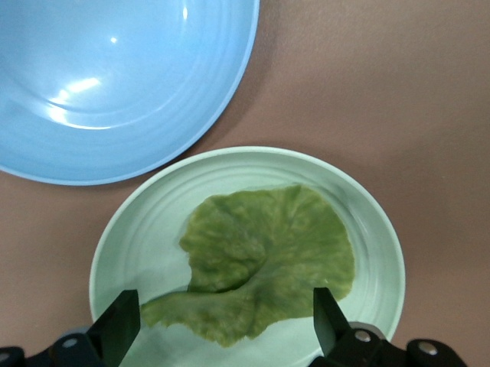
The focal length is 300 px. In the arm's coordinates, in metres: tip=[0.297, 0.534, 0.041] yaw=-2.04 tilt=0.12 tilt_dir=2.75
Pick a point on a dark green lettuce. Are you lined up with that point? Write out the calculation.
Dark green lettuce: pixel (268, 251)
Going straight down, the gripper lands at: (229, 265)
Gap right in the picture ≈ 0.025 m
Gap up in the picture ≈ 0.010 m
Picture right, in the arm's axes = (cos(yaw), sin(yaw)) = (cos(-2.04), sin(-2.04)) = (-0.452, -0.892)
Picture up, in the arm's axes = (-sin(yaw), cos(yaw)) = (0.892, -0.452)
Move = gap right × picture right + gap up × picture up = 0.025 × (-0.452, -0.892) + 0.010 × (0.892, -0.452) = (-0.002, -0.027) m
Target = tip + move = (0.297, 0.534) + (-0.002, -0.027) = (0.295, 0.507) m
Length of the move = √((-0.002)² + (-0.027)²) = 0.027 m
Lined up (within 0.02 m)? 0.027 ≥ 0.02, so no
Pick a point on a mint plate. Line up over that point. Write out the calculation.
Mint plate: pixel (146, 230)
Going straight down, the gripper lands at: (229, 265)
Gap right in the picture ≈ -0.053 m
Gap up in the picture ≈ 0.025 m
Picture right, in the arm's axes = (cos(yaw), sin(yaw)) = (cos(-2.04), sin(-2.04)) = (-0.452, -0.892)
Picture up, in the arm's axes = (-sin(yaw), cos(yaw)) = (0.892, -0.452)
Move = gap right × picture right + gap up × picture up = -0.053 × (-0.452, -0.892) + 0.025 × (0.892, -0.452) = (0.046, 0.036) m
Target = tip + move = (0.297, 0.534) + (0.046, 0.036) = (0.343, 0.570) m
Length of the move = √(0.046² + 0.036²) = 0.058 m
Lined up to begin with (within 0.02 m)? 0.058 ≥ 0.02, so no
